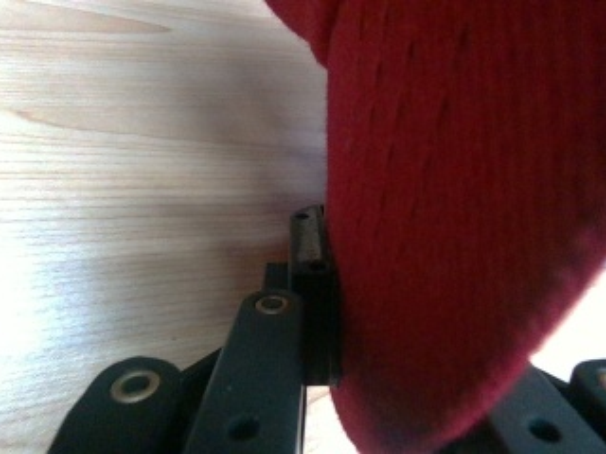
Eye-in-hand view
### Depth ordering question: the surface at [317, 150] in front of the surface at [31, 258] relative to the camera?
No

### What is the distance between the camera and the surface at [277, 350]?
Approx. 6.4 cm

### Is it more than 40 cm from the camera to the surface at [561, 367]?
No

### how much deeper in the frame is the surface at [150, 190] than the surface at [389, 318]
Approx. 6.6 cm

### How far from the camera would you say the surface at [383, 371] is?
Approx. 7.2 cm

### What distance is there between the surface at [277, 350] and the surface at [561, 367]?
Approx. 14.6 cm

